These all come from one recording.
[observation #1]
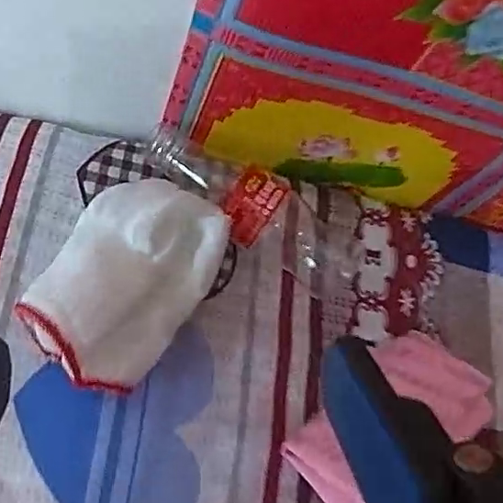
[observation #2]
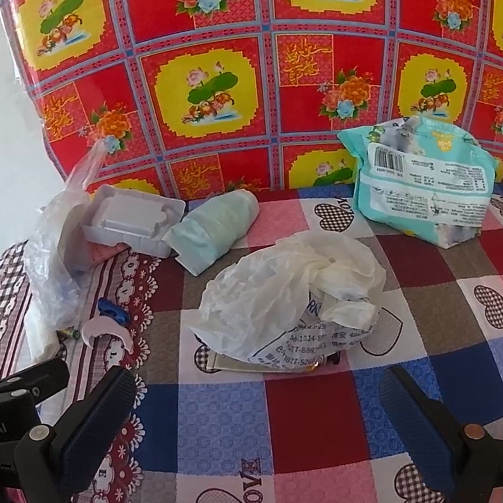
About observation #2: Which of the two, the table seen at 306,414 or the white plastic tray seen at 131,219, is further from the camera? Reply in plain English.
I think the white plastic tray.
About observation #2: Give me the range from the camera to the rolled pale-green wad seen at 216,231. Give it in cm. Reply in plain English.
Around 32.3 centimeters.
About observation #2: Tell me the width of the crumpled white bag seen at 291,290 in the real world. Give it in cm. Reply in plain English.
That'd be about 10.5 centimeters.
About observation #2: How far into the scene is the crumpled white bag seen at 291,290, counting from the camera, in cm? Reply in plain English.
Roughly 22.7 centimeters.
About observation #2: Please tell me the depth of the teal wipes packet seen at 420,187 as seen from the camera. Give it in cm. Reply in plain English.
I'd say 30.1 centimeters.
